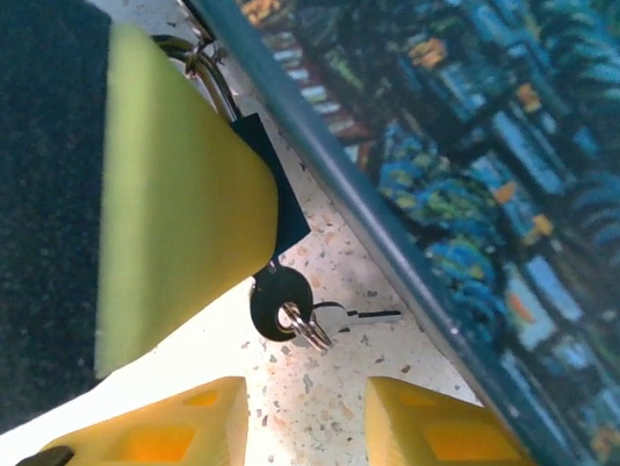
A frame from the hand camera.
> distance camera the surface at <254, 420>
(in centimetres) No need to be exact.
12 centimetres.
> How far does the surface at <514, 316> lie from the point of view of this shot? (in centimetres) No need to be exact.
5 centimetres.
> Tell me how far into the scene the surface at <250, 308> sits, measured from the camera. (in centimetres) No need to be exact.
11 centimetres.
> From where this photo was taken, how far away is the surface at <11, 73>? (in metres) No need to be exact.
0.04 metres.
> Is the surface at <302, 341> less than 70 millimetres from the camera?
No.
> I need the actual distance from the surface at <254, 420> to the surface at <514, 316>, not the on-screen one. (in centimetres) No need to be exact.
9 centimetres.
